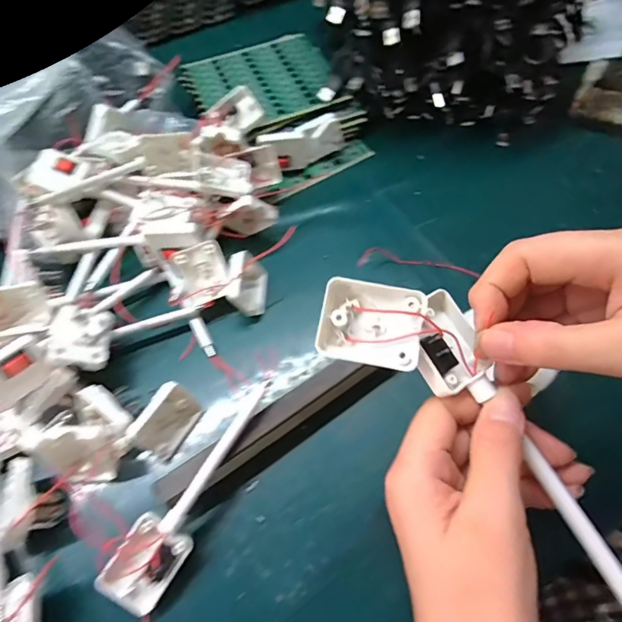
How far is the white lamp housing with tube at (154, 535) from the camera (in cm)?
28.3
